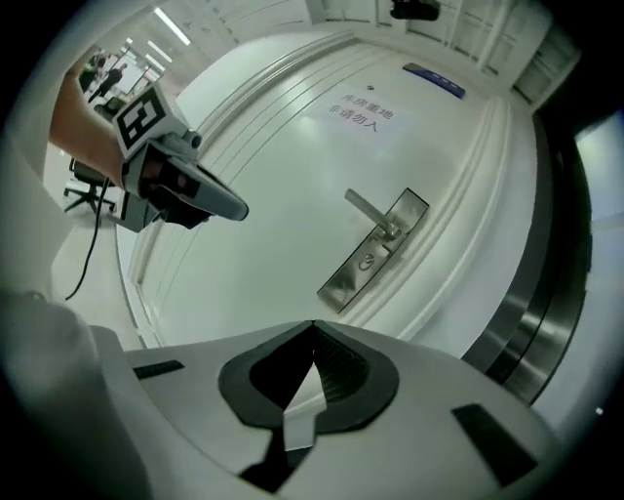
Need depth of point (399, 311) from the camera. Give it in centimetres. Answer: 25.9 cm
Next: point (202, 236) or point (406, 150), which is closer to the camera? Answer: point (406, 150)
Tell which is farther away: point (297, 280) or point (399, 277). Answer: point (297, 280)
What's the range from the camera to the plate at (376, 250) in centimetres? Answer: 30.9 cm
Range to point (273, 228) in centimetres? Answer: 37.8 cm
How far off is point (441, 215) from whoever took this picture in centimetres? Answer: 26.1 cm
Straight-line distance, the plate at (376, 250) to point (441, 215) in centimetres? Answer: 16.9 cm
